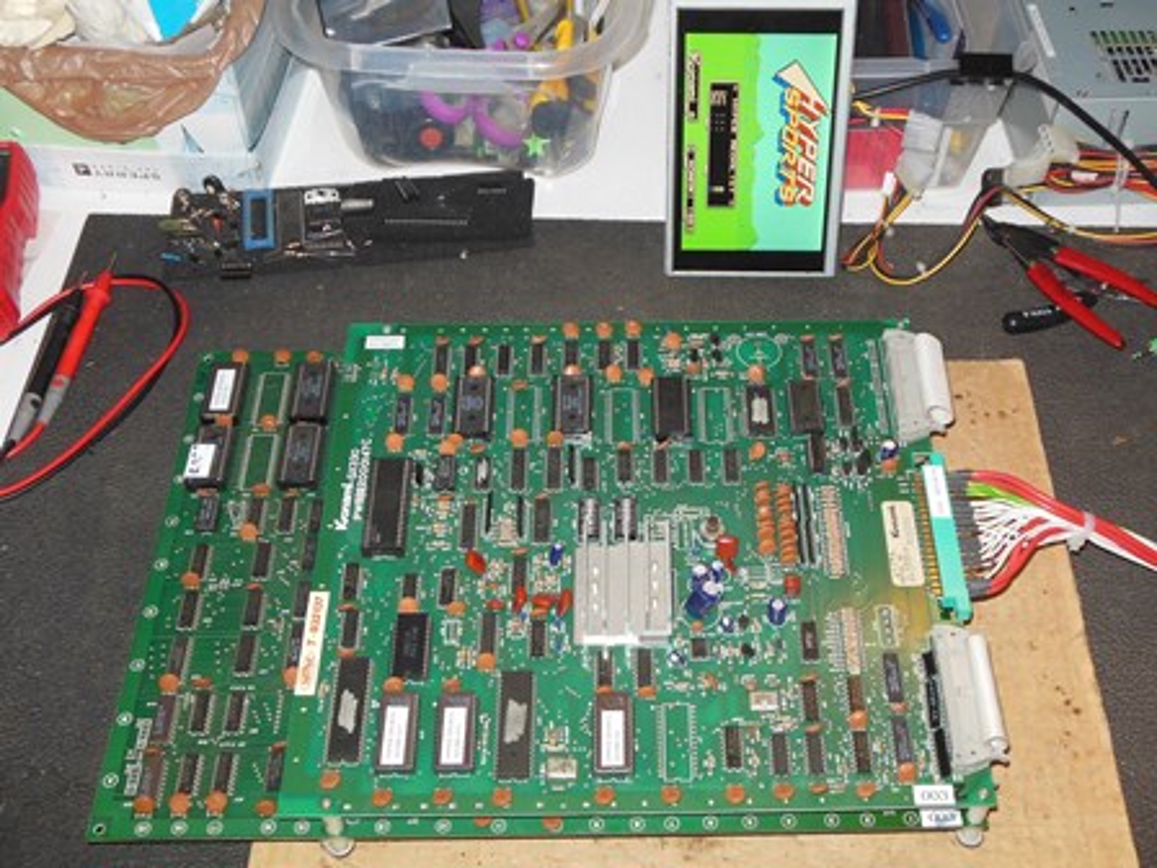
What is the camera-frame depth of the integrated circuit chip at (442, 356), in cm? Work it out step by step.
Edge pixels: (443, 336), (440, 375)
Physical size parallel to the image plane ≈ 2.2 cm
Size in pixels = √((443 - 440)² + (375 - 336)²) = 39 px
Focal length ≈ 1270 px
Distance from the camera = focal length · physical size / size in pixels = 1270 · 2.2 / 39 = 71.6 cm
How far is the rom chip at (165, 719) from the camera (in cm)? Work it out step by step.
Edge pixels: (168, 695), (159, 742)
Physical size parallel to the image plane ≈ 2.3 cm
Size in pixels = √((168 - 159)² + (742 - 695)²) = 48 px
Distance from the camera = focal length · physical size / size in pixels = 1270 · 2.3 / 48 = 60.9 cm
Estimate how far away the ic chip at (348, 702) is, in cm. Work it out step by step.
Edge pixels: (354, 655), (341, 762)
Physical size parallel to the image plane ≈ 5.1 cm
Size in pixels = √((354 - 341)² + (762 - 655)²) = 108 px
Distance from the camera = focal length · physical size / size in pixels = 1270 · 5.1 / 108 = 60.0 cm
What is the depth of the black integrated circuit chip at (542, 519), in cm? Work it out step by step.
Edge pixels: (541, 497), (541, 542)
Physical size parallel to the image plane ≈ 2.3 cm
Size in pixels = 542 - 497 = 45 px
Distance from the camera = focal length · physical size / size in pixels = 1270 · 2.3 / 45 = 64.9 cm
